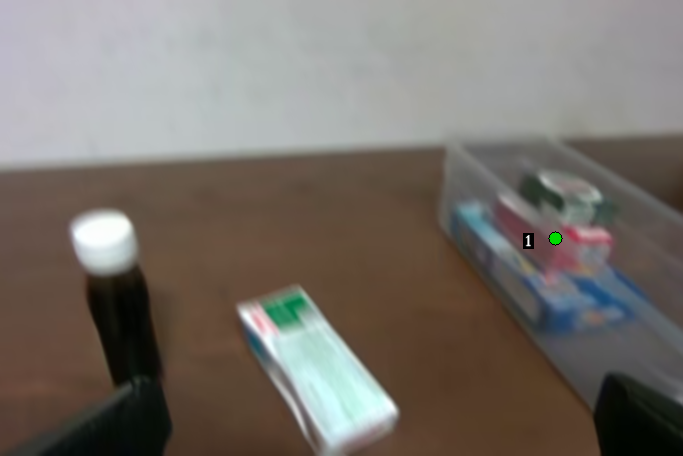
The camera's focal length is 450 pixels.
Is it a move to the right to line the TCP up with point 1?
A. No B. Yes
B
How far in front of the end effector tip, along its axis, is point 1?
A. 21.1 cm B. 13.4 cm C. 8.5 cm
A
